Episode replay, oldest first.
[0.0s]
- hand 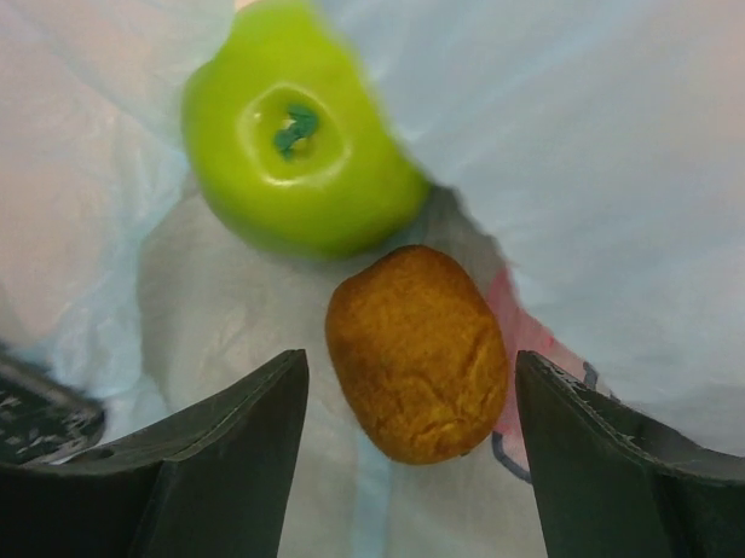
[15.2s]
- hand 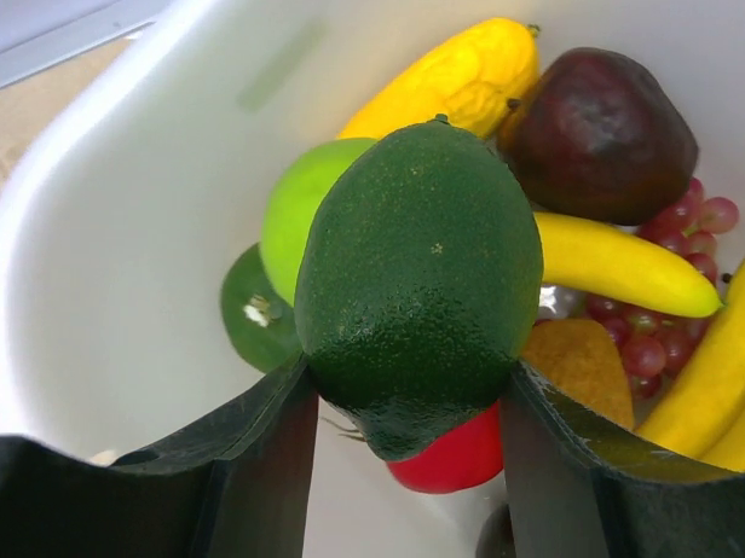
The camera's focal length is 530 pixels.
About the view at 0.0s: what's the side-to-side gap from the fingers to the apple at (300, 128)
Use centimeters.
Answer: 3.1 centimeters left.
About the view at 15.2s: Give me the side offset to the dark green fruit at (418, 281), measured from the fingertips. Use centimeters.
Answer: Looks like 0.2 centimeters right.
